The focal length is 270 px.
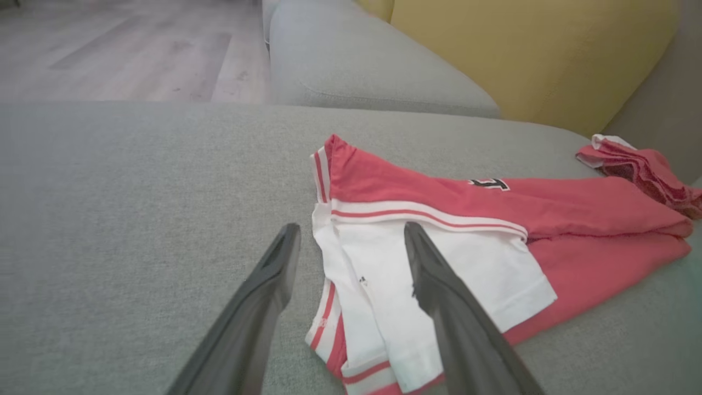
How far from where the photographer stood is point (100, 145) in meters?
0.241

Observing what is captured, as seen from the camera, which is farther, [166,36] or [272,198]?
[166,36]

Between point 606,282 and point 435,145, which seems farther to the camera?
point 435,145

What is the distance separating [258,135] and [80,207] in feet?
0.537

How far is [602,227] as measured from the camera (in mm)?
254

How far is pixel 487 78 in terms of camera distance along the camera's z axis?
0.784 meters

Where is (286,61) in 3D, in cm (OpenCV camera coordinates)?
(-16.6, -37.7, 67.7)

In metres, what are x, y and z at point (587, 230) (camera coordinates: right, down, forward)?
(0.227, 0.021, 0.249)

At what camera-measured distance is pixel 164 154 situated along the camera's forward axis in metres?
0.243

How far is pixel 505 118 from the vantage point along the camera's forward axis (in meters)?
0.733

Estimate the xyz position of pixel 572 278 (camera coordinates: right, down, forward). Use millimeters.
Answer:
(182, 57, 213)

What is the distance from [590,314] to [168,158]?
0.383 m

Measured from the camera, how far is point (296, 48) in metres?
0.704

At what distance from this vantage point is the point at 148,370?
13.1cm

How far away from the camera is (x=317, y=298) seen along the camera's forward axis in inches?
6.79

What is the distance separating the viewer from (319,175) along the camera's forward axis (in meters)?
0.218

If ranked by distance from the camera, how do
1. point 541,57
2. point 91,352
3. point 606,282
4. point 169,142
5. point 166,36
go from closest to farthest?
1. point 91,352
2. point 606,282
3. point 169,142
4. point 541,57
5. point 166,36

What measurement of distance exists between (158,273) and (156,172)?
0.104 metres

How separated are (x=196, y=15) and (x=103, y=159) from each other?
8.706ft

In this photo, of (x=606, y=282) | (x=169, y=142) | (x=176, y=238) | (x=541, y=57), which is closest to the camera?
(x=176, y=238)

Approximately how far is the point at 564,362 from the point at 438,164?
0.209 meters

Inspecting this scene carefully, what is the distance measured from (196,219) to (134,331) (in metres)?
0.081

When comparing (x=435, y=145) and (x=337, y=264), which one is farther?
(x=435, y=145)
